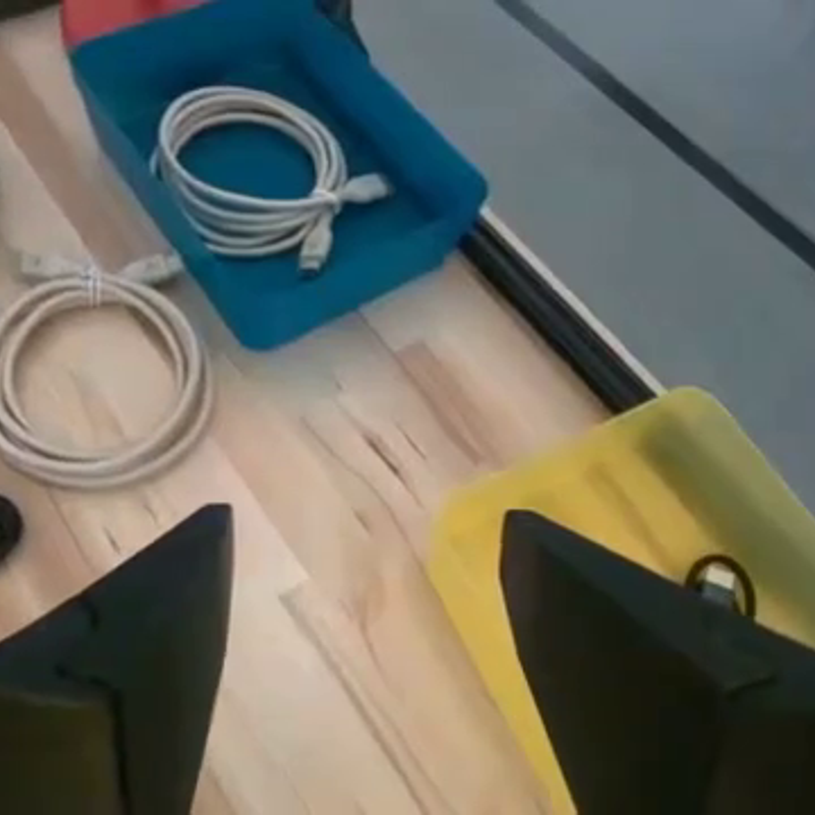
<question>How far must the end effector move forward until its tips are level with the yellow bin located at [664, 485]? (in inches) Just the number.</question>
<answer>12.3</answer>
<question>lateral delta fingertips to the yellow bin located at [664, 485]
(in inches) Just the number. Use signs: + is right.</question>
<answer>+8.4</answer>
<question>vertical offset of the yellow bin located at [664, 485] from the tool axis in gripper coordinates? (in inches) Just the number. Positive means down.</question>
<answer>+5.7</answer>
